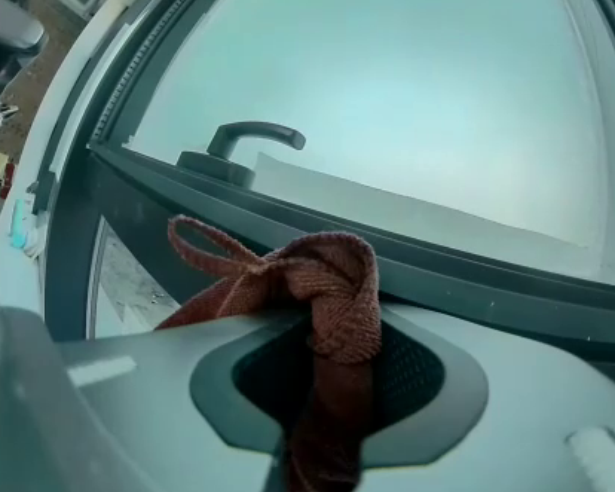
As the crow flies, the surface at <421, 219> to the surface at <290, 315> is 13 cm.
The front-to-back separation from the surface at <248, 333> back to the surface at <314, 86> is 13 cm.
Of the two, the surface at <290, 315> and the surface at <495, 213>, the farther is the surface at <495, 213>.
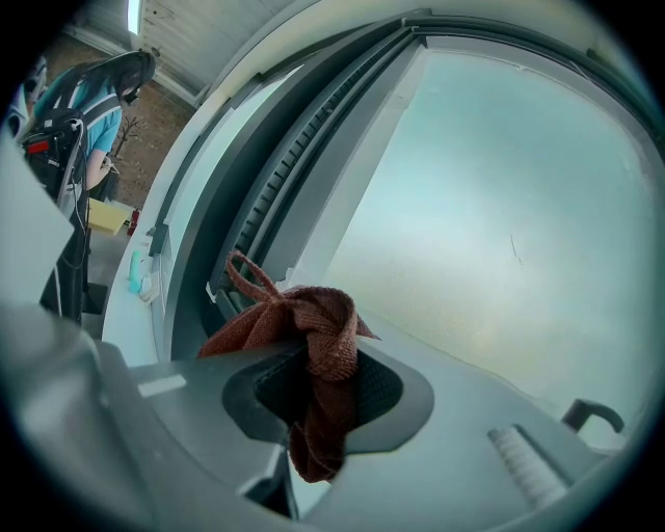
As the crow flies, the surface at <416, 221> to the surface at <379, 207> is 4 cm.
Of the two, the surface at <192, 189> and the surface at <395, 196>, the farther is the surface at <192, 189>.
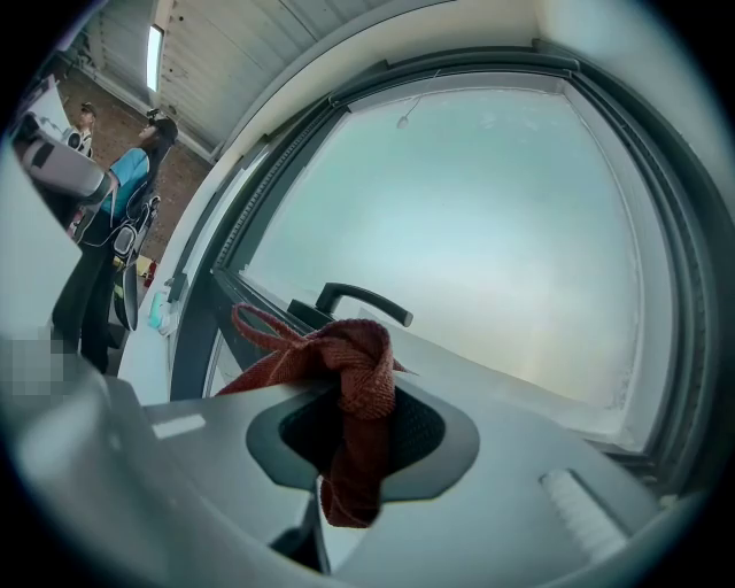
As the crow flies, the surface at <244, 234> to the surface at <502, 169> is 60 cm.
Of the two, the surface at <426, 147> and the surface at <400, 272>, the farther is the surface at <426, 147>.
